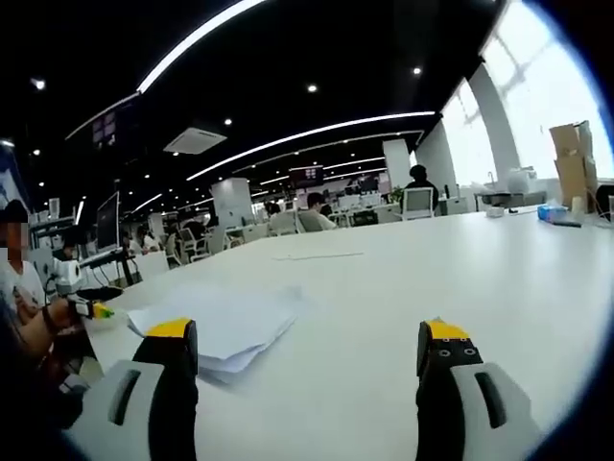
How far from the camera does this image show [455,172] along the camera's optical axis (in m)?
3.394

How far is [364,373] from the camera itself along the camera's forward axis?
14.1 cm

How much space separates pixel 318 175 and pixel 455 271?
3.154 metres

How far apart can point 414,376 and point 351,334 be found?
0.095m

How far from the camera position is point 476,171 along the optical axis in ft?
8.156

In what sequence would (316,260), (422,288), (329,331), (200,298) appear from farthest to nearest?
(316,260)
(200,298)
(422,288)
(329,331)

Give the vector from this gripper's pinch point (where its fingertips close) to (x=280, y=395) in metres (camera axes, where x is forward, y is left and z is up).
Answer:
(0.002, 0.034, -0.081)

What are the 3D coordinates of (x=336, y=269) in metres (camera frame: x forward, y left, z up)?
(0.456, -0.066, -0.082)

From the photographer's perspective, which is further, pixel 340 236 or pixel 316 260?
pixel 340 236

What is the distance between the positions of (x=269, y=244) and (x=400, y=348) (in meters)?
0.942

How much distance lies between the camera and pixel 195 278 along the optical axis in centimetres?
56.3

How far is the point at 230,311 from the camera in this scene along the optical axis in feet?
1.013

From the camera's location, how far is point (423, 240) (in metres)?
0.543

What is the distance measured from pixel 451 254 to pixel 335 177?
558.9 centimetres

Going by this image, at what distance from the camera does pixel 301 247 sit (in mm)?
795

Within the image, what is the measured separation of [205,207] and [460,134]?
6.400 meters

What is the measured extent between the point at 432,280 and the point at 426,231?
447 mm

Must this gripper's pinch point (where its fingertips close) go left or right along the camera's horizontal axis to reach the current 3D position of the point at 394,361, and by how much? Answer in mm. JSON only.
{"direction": "right", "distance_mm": 68}

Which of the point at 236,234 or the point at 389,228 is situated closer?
the point at 389,228

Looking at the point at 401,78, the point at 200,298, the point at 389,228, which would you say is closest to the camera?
the point at 200,298

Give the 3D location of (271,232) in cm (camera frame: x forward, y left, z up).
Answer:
(397.8, 70.4, 1.2)

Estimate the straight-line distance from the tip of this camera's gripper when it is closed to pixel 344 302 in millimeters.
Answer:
177

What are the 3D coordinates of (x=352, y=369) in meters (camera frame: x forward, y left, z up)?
(0.150, -0.041, -0.123)

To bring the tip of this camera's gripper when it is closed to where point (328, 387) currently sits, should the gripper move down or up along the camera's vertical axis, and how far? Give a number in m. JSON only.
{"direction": "down", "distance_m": 0.073}

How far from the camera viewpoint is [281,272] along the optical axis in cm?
50.9

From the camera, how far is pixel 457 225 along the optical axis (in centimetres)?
65.1

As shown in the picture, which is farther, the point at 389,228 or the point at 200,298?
the point at 389,228
